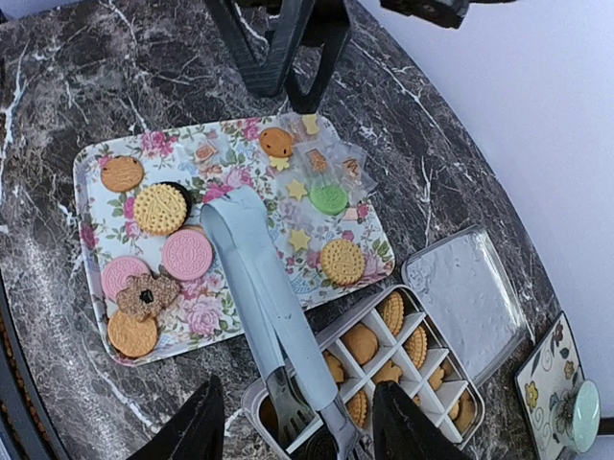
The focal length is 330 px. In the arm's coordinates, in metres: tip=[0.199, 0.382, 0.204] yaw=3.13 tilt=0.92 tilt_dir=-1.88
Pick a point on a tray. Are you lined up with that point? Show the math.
Tray: at (203, 318)
Spot straight below the gripper: (218, 377)
Offset right in the picture ~ -0.016 m
Offset up in the picture ~ 0.050 m
Picture right, in the arm's axes = (cos(yaw), sin(yaw)) = (cos(3.13), sin(3.13)) = (-1.000, 0.012)
Picture up, in the arm's axes = (-sin(yaw), cos(yaw)) = (-0.012, -1.000)
Move = offset right * picture right + offset up * picture up = -0.016 * (-1.000, 0.012) + 0.050 * (-0.012, -1.000) = (0.015, -0.050) m
Goal = tip + move = (0.199, 0.382) + (0.015, -0.050) = (0.214, 0.332) m
Length of the move = sqrt(0.015**2 + (-0.050)**2) = 0.052 m
Lined up (within 0.02 m)? 0.052 >= 0.02, so no
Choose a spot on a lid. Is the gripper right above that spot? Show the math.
Lid: at (457, 277)
Spot straight below the gripper: (218, 377)
Offset right in the picture ~ 0.289 m
Offset up in the picture ~ 0.113 m
Picture right, in the arm's axes = (cos(yaw), sin(yaw)) = (cos(3.13), sin(3.13)) = (-1.000, 0.012)
Picture up, in the arm's axes = (-sin(yaw), cos(yaw)) = (-0.012, -1.000)
Move = offset right * picture right + offset up * picture up = 0.289 * (-1.000, 0.012) + 0.113 * (-0.012, -1.000) = (-0.290, -0.110) m
Goal = tip + move = (0.199, 0.382) + (-0.290, -0.110) = (-0.091, 0.272) m
Length of the move = sqrt((-0.290)**2 + (-0.110)**2) = 0.310 m
Lined up (within 0.02 m)? 0.310 >= 0.02, so no
